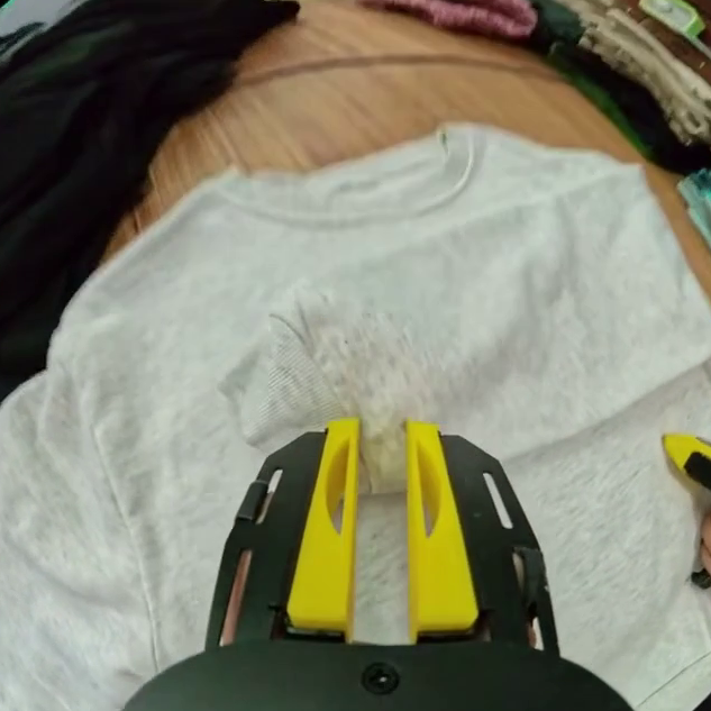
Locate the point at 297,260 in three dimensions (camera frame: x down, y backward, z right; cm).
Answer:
(-8.7, -28.4, -5.2)

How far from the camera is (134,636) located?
0.482ft

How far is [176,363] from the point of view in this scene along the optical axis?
24.7 cm

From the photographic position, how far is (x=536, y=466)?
0.748 ft

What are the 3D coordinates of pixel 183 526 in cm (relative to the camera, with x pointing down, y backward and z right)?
(12.4, -20.2, -13.9)

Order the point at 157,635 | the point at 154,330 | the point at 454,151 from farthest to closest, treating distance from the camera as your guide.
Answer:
the point at 454,151 > the point at 154,330 > the point at 157,635

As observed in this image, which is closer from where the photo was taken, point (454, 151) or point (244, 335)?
point (244, 335)

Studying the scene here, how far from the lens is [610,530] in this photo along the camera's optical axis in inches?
8.22

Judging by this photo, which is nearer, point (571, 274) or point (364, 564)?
point (364, 564)

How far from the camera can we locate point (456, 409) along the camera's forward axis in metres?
0.24

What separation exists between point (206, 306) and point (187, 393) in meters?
0.08

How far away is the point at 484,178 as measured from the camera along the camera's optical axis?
1.108 ft

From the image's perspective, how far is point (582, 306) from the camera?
279mm

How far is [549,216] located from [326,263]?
0.27 meters

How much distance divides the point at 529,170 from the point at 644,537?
46.0 centimetres

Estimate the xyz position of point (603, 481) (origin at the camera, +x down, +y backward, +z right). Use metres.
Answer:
(0.107, -0.225, 0.237)

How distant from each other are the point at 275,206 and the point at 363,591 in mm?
347

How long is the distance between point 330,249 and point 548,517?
0.31 meters

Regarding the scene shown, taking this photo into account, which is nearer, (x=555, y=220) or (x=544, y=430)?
(x=544, y=430)

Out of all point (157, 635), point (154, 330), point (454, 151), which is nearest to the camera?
point (157, 635)

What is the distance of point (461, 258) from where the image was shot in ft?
0.96

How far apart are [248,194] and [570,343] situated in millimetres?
340

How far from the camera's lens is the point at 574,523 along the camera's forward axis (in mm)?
212
